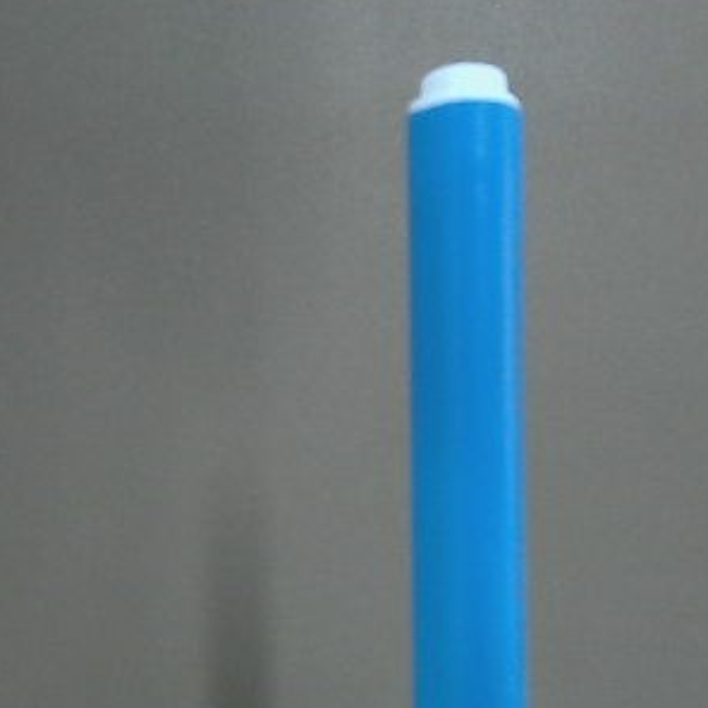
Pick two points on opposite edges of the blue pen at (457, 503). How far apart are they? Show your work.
Real size ≈ 1.2 cm
Edge pixels: (415, 504), (522, 503)
Size in the image = √((522 - 415)² + (504 - 503)²) = 107 px
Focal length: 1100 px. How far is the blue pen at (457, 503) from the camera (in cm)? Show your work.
Depth = focal length × real size / size in the image = 1100 × 1.2 / 107 = 12.3 cm
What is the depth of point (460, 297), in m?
0.124
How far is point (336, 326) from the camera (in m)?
0.306
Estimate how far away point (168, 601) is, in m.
0.298
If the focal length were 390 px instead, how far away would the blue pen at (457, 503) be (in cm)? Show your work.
Depth = focal length × real size / size in the image = 390 × 1.2 / 107 = 4.4 cm
